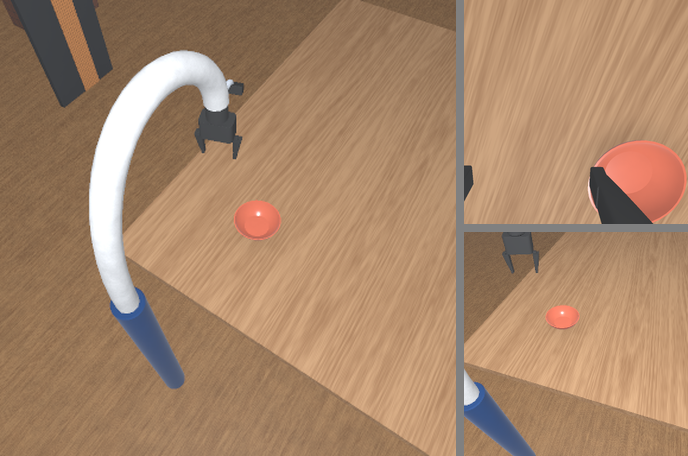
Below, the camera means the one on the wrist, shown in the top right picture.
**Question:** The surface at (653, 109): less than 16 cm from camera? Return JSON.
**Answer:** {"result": false}

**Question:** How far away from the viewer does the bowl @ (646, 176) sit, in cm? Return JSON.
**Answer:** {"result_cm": 35.3}

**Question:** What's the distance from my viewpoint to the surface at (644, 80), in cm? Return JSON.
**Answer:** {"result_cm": 31.7}

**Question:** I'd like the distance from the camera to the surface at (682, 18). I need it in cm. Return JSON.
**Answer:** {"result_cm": 30.2}

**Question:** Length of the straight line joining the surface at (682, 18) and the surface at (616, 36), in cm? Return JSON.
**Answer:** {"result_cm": 8.2}

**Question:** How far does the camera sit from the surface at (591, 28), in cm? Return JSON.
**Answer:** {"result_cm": 29.1}

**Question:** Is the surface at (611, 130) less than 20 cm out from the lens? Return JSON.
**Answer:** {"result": false}

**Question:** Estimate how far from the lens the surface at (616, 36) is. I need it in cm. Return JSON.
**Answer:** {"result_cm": 29.7}

